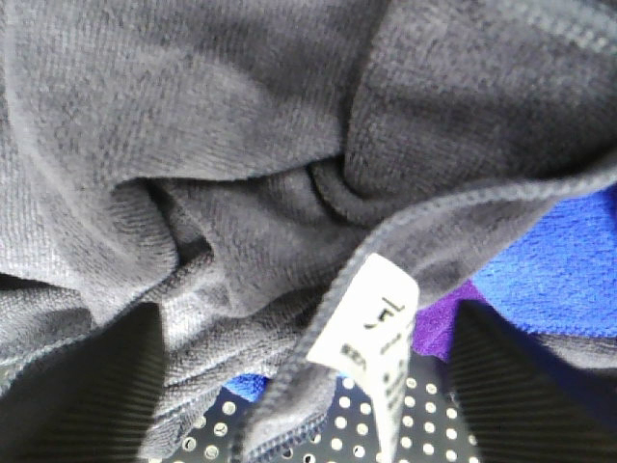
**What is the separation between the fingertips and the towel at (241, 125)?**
~0.055 m

